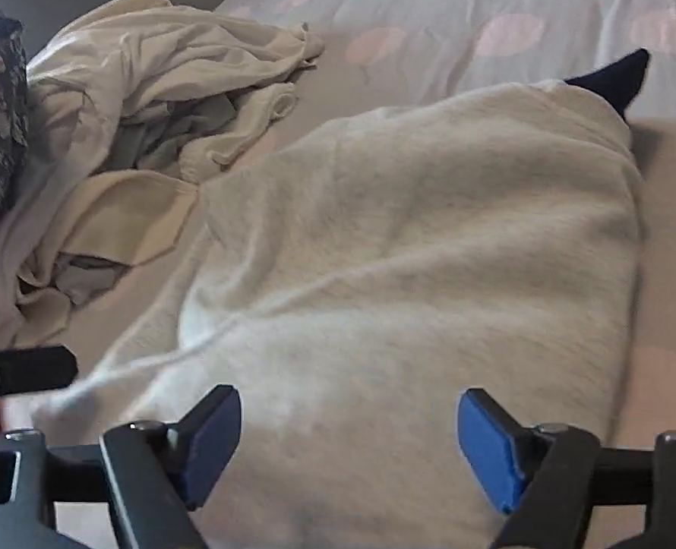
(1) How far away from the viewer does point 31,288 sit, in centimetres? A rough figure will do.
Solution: It's 50 centimetres away.
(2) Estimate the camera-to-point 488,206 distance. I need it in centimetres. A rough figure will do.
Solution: I'd say 26 centimetres.
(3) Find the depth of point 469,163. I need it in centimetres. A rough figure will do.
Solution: That's 27 centimetres.
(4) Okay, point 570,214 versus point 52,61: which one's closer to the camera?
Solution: Should be point 570,214.
